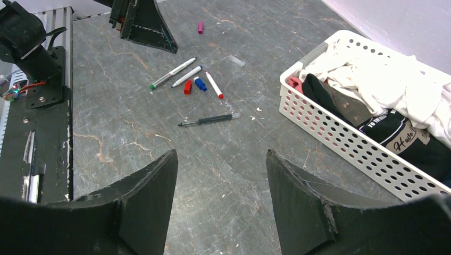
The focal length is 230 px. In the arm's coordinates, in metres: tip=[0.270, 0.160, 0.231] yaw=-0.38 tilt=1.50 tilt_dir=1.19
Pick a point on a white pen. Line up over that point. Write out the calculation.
White pen: pixel (196, 70)
Going straight down, the gripper lands at: (223, 227)
Offset right in the picture ≈ -0.063 m
Offset up in the picture ≈ 0.324 m
Picture right, in the arm's axes = (cos(yaw), sin(yaw)) = (cos(-0.38), sin(-0.38)) = (0.929, -0.371)
Picture up, in the arm's axes = (-sin(yaw), cos(yaw)) = (0.371, 0.929)
Move = offset right × picture right + offset up × picture up = -0.063 × (0.929, -0.371) + 0.324 × (0.371, 0.929) = (0.062, 0.324) m
Target = tip + move = (0.270, 0.160) + (0.062, 0.324) = (0.332, 0.484) m
Distance to move = √(0.062² + 0.324²) = 0.330 m
Lined up already (within 0.02 m)? 0.330 ≥ 0.02, so no
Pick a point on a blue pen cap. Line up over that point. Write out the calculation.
Blue pen cap: pixel (199, 83)
Going straight down, the gripper lands at: (223, 227)
Offset right in the picture ≈ -0.052 m
Offset up in the picture ≈ 0.279 m
Picture right, in the arm's axes = (cos(yaw), sin(yaw)) = (cos(-0.38), sin(-0.38)) = (0.929, -0.371)
Picture up, in the arm's axes = (-sin(yaw), cos(yaw)) = (0.371, 0.929)
Move = offset right × picture right + offset up × picture up = -0.052 × (0.929, -0.371) + 0.279 × (0.371, 0.929) = (0.055, 0.278) m
Target = tip + move = (0.270, 0.160) + (0.055, 0.278) = (0.325, 0.438) m
Distance to move = √(0.055² + 0.278²) = 0.283 m
Lined up already (within 0.02 m)? 0.283 ≥ 0.02, so no
